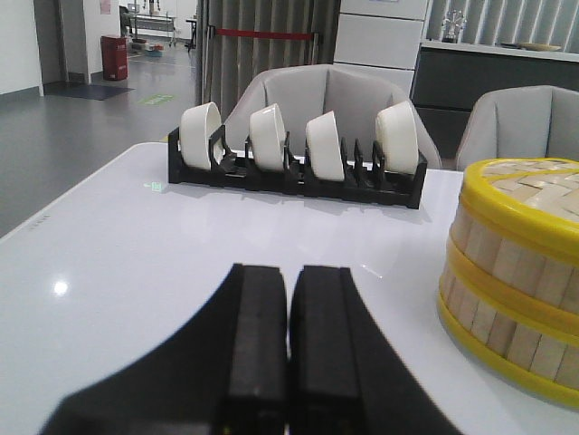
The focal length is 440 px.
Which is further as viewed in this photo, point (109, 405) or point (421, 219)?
point (421, 219)

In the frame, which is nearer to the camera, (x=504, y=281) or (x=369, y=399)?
(x=369, y=399)

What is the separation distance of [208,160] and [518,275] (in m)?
0.482

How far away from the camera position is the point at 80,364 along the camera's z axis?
0.341 meters

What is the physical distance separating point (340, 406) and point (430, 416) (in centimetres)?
1.4

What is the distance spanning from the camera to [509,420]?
1.080ft

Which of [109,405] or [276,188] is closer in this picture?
[109,405]

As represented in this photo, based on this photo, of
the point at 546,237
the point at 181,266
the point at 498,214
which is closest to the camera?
the point at 546,237

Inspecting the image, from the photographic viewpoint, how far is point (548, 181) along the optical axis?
0.375m

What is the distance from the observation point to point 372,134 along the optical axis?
1.007 metres

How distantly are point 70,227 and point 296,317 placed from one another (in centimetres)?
52.1

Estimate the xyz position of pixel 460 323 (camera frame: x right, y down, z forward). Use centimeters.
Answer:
(15.4, 11.3, 40.2)

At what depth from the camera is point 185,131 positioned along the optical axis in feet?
2.270

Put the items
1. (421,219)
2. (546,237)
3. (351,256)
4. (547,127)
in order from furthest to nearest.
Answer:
(547,127)
(421,219)
(351,256)
(546,237)

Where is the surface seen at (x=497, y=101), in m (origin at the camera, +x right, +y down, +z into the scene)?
(0.482, -0.224, 1.041)

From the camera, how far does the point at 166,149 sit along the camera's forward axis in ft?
2.861

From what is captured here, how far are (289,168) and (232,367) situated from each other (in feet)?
2.172

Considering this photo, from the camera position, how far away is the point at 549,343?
340 mm

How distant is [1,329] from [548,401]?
1.456ft

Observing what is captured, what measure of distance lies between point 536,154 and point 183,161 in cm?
82.4

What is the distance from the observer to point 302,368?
0.081 m

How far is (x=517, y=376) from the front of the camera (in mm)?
359

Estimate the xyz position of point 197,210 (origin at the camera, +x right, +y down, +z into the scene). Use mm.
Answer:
(-130, 19, 624)
